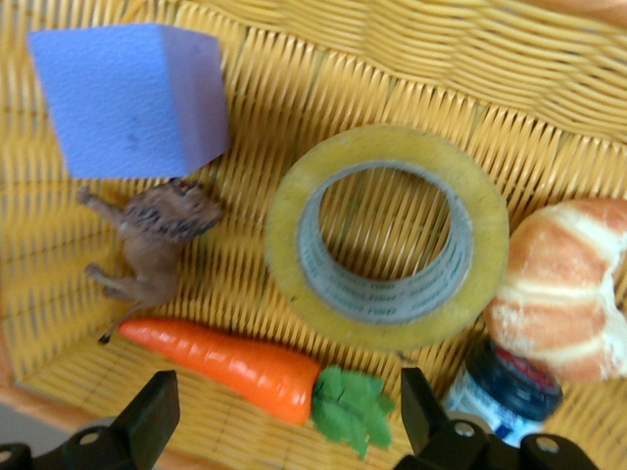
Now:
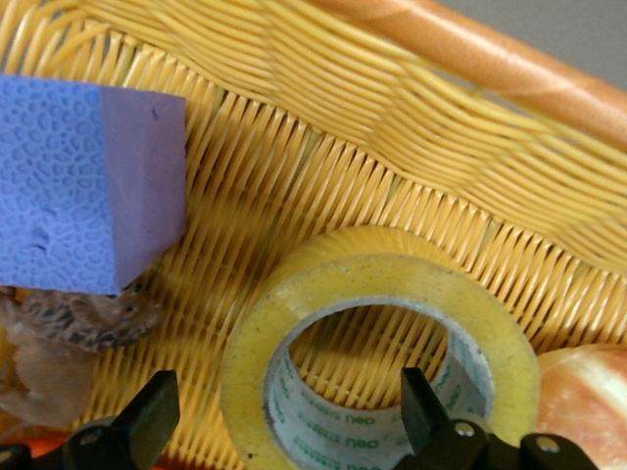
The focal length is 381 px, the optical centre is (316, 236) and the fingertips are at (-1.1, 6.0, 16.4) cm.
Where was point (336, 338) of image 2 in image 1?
[358, 224]
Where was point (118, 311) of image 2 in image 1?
[188, 207]
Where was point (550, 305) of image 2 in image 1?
[539, 175]
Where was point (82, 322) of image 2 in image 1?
[165, 217]
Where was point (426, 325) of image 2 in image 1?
[432, 204]
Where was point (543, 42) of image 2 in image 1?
out of view
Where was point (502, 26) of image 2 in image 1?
out of view
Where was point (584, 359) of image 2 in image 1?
[561, 209]
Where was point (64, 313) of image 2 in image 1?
[152, 212]
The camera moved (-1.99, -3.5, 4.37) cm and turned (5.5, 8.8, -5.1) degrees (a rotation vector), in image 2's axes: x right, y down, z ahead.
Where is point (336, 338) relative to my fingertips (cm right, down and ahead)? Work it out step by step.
Same point in image 1: (358, 224)
Lens distortion: small
Corrected for the turn = (358, 224) rotated by (-5.5, -8.8, 5.1) degrees = (299, 262)
Shift in y = 262 - 338 = -76 px
Pixels from centre = 262 - 236 = 26 px
Depth = (focal length * move down - pixels from centre * move ahead) / shift = (381 * (-3.5) - 26 * 4.37) / (-76) = (-1333.5 - 113.62) / (-76) = -1447.12 / (-76) = 19.0 cm
Right of the camera = (x - centre x) * depth / focal length = (336 - 316) * 19.0 / 381 = 1.0 cm
Down from the camera = (y - centre y) * depth / focal length = (338 - 236) * 19.0 / 381 = 5.1 cm
Offset = (right, down, depth) - fingertips = (1.0, 5.1, 19.0) - (-1.1, 6.0, 16.4) = (2.1, -0.9, 2.6) cm
Between the fingers? no
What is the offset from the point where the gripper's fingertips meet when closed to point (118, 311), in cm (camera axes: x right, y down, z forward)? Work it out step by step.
Same point in image 1: (188, 207)
Lens distortion: small
Corrected for the turn = (188, 207) rotated by (-5.5, -8.8, 5.1) degrees = (121, 228)
Shift in y = 228 - 311 = -83 px
Pixels from centre = 228 - 236 = -8 px
Depth = (focal length * move down - pixels from centre * move ahead) / shift = (381 * (-3.5) - (-8) * 4.37) / (-83) = (-1333.5 - (-34.96)) / (-83) = -1298.54 / (-83) = 15.6 cm
Right of the camera = (x - centre x) * depth / focal length = (118 - 316) * 15.6 / 381 = -8.1 cm
Down from the camera = (y - centre y) * depth / focal length = (311 - 236) * 15.6 / 381 = 3.1 cm
Offset = (right, down, depth) - fingertips = (-8.1, 3.1, 15.6) - (-1.1, 6.0, 16.4) = (-7.0, -2.9, -0.8) cm
Between the fingers? no
